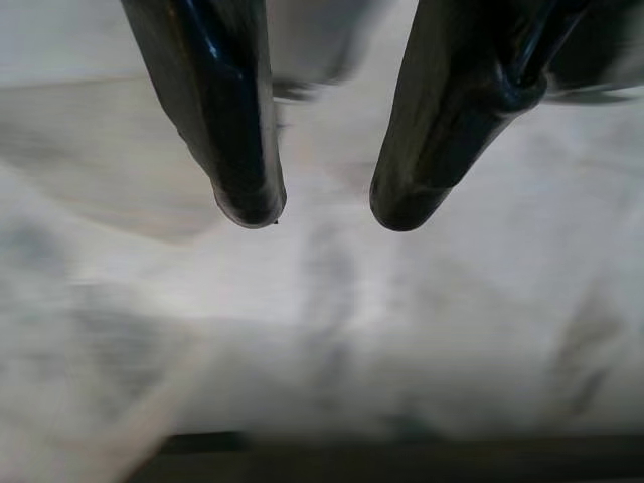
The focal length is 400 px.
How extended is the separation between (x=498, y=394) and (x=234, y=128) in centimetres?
84.4

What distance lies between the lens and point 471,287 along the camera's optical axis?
733 millimetres

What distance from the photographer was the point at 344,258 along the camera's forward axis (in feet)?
2.19

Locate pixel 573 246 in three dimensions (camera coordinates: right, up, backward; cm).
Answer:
(47.5, -1.4, -76.6)

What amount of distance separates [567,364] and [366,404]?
1.336 ft

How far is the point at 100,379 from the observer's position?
71.2 centimetres

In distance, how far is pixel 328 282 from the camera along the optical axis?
0.67 metres

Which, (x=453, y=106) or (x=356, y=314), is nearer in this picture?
(x=453, y=106)

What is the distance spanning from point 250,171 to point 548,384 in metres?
0.89

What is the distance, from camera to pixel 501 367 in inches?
29.87

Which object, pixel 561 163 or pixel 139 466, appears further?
pixel 561 163

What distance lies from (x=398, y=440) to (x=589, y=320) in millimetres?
442

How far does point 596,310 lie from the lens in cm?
78.9

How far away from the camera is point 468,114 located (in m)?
0.06

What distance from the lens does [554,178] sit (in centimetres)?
74.6

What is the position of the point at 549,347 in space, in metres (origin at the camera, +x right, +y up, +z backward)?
(0.435, -0.212, -0.774)

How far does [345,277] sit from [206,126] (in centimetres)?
62.6

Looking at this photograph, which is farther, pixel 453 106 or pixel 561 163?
pixel 561 163

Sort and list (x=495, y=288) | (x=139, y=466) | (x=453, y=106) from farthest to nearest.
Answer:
1. (x=495, y=288)
2. (x=139, y=466)
3. (x=453, y=106)

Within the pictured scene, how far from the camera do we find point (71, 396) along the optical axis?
71.8 cm

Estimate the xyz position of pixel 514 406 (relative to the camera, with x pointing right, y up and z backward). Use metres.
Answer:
(0.365, -0.324, -0.770)

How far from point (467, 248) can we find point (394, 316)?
18.1 cm

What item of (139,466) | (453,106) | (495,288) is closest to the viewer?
(453,106)
